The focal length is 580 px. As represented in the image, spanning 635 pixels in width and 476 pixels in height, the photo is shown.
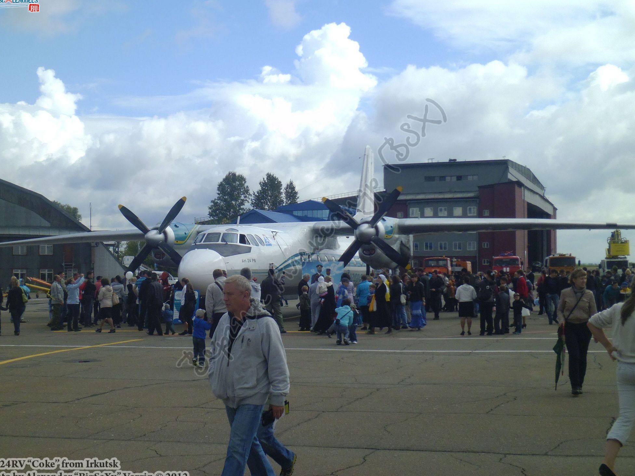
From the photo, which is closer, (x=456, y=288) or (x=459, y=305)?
(x=459, y=305)

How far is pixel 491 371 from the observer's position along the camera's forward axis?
9.59m

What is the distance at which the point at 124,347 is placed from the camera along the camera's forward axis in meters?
13.5

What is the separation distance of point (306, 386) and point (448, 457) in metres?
3.68

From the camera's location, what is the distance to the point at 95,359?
1147cm

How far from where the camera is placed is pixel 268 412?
411 centimetres

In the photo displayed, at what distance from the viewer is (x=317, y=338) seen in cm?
1528

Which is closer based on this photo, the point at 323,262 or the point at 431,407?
the point at 431,407

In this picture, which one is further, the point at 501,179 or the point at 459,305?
the point at 501,179

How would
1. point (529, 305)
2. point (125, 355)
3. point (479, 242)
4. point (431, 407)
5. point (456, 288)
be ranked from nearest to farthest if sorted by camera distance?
point (431, 407) → point (125, 355) → point (529, 305) → point (456, 288) → point (479, 242)

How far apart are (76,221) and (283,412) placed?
51690 mm

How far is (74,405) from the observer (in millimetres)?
7446

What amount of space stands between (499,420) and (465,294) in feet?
29.9

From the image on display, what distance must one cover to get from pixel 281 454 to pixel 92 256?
161 ft

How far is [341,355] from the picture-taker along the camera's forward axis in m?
11.8

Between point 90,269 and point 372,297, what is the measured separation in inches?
1581

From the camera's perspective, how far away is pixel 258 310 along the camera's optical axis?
14.1ft

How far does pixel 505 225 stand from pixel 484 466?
67.1ft

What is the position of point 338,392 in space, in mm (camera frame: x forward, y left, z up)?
(8157, -291, -2157)

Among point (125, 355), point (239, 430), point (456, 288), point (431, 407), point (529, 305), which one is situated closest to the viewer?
point (239, 430)

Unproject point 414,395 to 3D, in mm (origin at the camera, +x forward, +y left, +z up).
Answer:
(7814, -1292, -2107)

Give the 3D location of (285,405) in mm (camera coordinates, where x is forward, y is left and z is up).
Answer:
(4118, 228, -1189)

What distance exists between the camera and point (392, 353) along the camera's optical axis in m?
12.0
